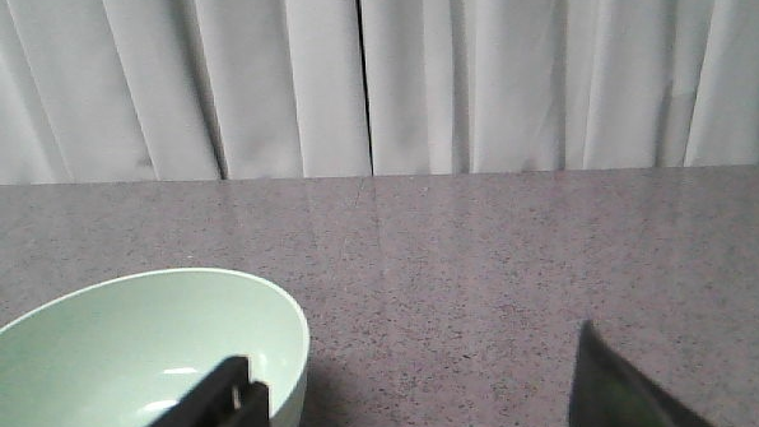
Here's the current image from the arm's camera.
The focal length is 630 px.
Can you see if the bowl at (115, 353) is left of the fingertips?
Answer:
yes
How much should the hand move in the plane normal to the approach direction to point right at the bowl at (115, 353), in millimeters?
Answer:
left: 200 mm and down: 161 mm
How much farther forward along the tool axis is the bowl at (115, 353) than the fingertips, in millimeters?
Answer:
~270 mm
